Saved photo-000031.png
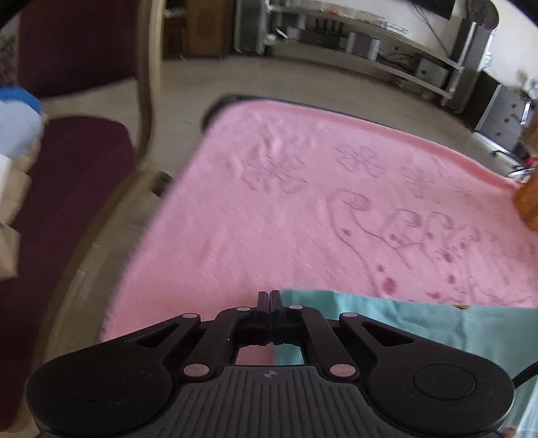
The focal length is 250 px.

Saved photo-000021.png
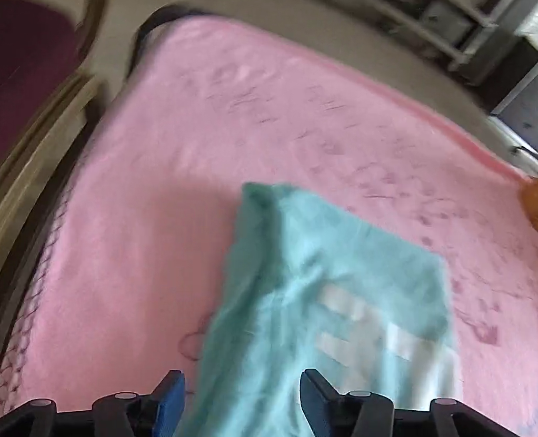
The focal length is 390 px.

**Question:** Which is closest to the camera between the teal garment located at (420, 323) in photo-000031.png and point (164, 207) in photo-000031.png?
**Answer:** The teal garment located at (420, 323) in photo-000031.png

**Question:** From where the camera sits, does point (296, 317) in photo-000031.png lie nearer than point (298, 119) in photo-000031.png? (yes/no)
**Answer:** Yes

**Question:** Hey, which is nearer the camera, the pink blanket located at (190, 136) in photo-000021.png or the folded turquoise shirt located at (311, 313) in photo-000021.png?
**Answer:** The folded turquoise shirt

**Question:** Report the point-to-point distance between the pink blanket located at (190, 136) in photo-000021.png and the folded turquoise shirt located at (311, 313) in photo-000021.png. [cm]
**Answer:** 16.7 cm

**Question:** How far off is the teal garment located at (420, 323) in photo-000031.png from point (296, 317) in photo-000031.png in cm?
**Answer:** 13.2 cm

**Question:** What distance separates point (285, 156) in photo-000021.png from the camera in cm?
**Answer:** 33.6 cm

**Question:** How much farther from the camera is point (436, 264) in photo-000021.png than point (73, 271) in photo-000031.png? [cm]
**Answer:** 16.5 cm

